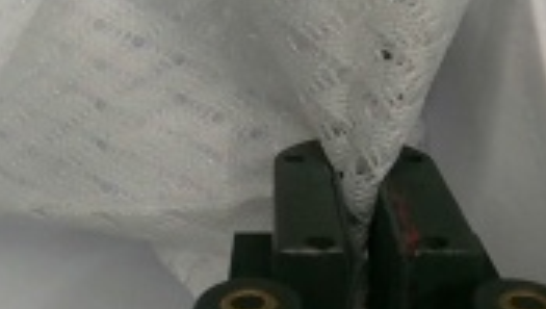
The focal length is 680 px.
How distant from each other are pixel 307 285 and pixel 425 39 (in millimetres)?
35

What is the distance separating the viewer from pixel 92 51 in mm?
122

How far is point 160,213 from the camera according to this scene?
0.388 ft

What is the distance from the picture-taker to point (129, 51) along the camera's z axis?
0.119m

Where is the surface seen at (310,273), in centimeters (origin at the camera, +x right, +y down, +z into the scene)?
(0.4, 1.3, 7.5)

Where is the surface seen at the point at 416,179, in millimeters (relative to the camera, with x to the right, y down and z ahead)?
(19, 3, 91)

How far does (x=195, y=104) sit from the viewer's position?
11.5 cm

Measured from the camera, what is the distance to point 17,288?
5.87 inches

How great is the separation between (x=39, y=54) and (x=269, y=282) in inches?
3.09

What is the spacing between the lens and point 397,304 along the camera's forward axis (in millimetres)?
75

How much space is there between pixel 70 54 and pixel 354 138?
0.196ft

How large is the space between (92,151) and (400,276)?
68 millimetres

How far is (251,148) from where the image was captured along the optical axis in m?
0.112

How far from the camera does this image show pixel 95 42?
0.399 feet

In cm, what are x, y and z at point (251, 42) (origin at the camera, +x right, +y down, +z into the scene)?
(-0.3, -1.7, 10.5)

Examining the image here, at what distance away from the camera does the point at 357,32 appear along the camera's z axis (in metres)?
0.089
